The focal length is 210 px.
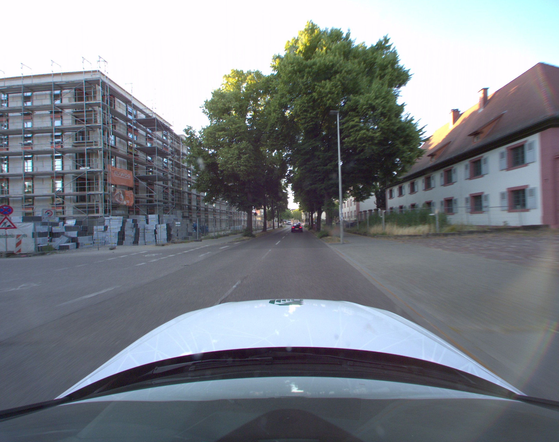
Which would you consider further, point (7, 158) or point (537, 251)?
point (7, 158)

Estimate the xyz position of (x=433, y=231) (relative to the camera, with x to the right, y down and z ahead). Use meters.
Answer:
(9.98, 0.77, 13.89)

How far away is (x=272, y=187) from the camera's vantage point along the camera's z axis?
32120 mm

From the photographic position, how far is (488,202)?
16577 mm

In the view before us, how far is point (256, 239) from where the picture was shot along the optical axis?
21.1 metres

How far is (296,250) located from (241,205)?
14020 millimetres

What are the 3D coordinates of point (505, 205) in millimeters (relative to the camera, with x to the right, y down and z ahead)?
(16144, -997, 15198)

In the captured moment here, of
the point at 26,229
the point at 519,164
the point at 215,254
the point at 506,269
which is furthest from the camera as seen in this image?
the point at 519,164

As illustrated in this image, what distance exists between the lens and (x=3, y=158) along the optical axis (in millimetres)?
20225

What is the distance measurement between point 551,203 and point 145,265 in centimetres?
2209

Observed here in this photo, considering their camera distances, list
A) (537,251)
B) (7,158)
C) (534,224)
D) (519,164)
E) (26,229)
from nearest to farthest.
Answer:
(537,251)
(26,229)
(534,224)
(519,164)
(7,158)

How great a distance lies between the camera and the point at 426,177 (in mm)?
24490

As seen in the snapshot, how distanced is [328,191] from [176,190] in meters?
24.0

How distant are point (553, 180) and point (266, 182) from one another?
29277mm

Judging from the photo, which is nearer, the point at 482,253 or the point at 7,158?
the point at 482,253

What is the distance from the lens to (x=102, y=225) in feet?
58.7

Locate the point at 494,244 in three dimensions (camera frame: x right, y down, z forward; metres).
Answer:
(9.10, 1.05, 9.00)

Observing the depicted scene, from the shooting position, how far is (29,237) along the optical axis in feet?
40.3

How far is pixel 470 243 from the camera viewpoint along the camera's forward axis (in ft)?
32.2

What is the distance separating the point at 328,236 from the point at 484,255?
11.6 meters

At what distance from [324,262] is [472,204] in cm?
1856

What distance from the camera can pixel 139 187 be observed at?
81.5 feet

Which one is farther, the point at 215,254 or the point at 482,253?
the point at 215,254
